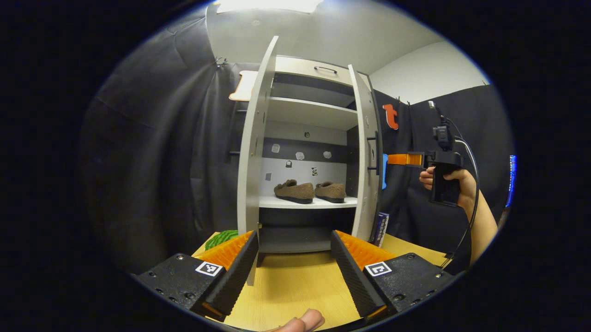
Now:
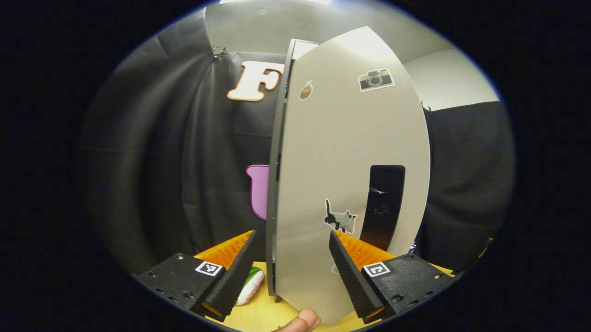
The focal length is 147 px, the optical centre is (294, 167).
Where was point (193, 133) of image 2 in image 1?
[203, 124]
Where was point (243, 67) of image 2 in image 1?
[240, 75]
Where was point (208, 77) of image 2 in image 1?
[213, 83]
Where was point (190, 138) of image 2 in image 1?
[200, 127]
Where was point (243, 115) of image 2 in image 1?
[240, 112]
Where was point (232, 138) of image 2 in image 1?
[232, 128]
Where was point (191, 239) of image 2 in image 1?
[192, 207]
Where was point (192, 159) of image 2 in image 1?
[201, 143]
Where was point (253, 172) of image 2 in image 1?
hidden
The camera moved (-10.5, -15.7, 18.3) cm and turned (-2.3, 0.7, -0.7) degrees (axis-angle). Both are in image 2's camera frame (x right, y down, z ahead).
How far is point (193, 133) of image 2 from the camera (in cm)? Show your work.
Match in image 1: (203, 124)
Lens distortion: too large to triangulate
Estimated depth ≈ 52.7 cm
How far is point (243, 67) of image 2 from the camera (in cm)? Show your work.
Match in image 1: (240, 75)
Lens distortion: too large to triangulate
Estimated depth ≈ 58.7 cm
